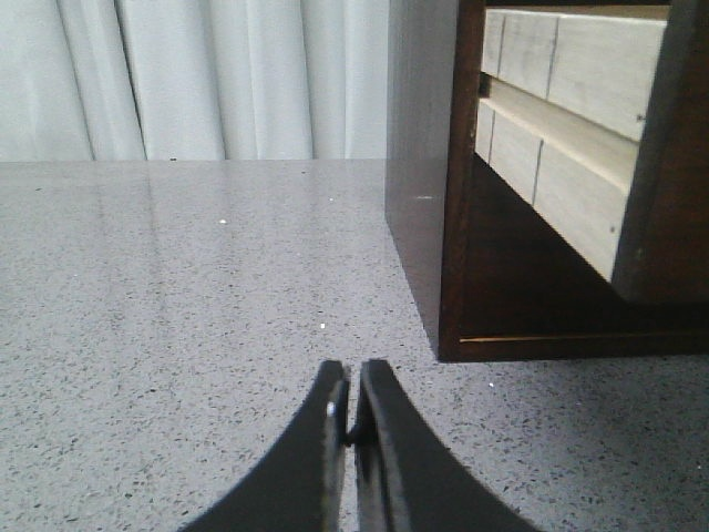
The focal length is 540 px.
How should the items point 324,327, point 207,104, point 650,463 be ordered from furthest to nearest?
1. point 207,104
2. point 324,327
3. point 650,463

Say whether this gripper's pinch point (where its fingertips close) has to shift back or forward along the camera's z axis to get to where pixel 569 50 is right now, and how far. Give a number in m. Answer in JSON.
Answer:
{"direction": "forward", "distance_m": 0.041}

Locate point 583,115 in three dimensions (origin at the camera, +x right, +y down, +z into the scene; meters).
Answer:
(0.062, -0.035, 0.150)

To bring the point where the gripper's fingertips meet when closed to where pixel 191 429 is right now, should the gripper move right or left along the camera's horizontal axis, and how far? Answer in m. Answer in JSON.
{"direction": "left", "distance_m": 0.075}

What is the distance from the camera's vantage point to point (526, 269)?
28.1 centimetres

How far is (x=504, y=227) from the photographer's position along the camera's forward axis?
0.27m

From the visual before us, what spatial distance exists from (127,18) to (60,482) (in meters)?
0.62

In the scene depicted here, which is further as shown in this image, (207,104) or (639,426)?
(207,104)

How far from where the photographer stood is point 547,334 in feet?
0.97

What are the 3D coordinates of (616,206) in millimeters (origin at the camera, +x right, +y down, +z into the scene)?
(64, -9, 134)

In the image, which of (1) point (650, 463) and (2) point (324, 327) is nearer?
(1) point (650, 463)

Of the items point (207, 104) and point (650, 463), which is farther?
point (207, 104)

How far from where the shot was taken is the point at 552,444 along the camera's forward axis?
0.793 feet

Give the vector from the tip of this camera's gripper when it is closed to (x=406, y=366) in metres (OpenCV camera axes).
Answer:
(0.028, 0.033, 0.180)

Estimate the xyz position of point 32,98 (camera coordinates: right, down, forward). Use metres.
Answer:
(-0.419, -0.189, 0.717)

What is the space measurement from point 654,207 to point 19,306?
378 mm

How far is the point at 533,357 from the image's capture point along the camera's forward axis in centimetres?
30.0

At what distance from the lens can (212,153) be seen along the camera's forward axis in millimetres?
758

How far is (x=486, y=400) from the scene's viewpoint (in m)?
0.27

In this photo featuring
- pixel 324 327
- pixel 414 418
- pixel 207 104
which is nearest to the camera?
pixel 414 418

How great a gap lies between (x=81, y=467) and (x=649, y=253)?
0.23 m

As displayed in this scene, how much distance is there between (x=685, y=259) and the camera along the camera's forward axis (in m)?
0.12

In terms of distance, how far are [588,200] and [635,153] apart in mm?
24

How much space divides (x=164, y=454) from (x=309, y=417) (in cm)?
17.9

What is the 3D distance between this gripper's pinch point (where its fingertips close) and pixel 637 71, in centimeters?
9.6

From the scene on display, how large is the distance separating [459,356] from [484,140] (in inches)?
4.73

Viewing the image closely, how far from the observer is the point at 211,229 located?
0.50 m
